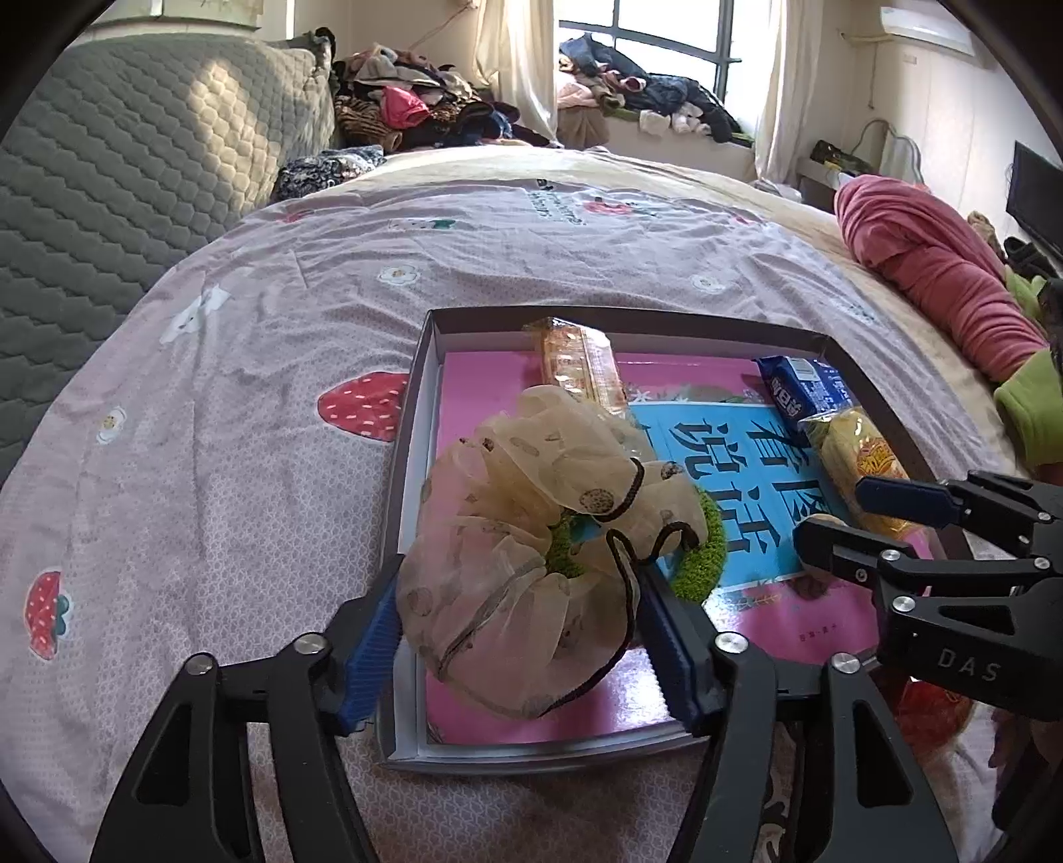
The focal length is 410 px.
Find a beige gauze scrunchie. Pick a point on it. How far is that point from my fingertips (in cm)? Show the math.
Where the fingertips would meet: at (524, 562), depth ≈ 13.1 cm
Beige gauze scrunchie: at (511, 633), depth ≈ 9.1 cm
Forward = object depth - fingertip depth = 9.1 - 13.1 = -4.0 cm
Right of the fingertips ≈ -0.3 cm
Down from the fingertips ≈ 0.7 cm
Straight-line distance = √(forward² + right² + down²) = √((-4.0)² + (-0.3)² + 0.7²) = 4.1 cm
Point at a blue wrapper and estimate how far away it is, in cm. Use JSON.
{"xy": [806, 388], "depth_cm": 21.0}
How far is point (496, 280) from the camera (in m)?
0.294
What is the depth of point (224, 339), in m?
0.256
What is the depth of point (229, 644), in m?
0.121
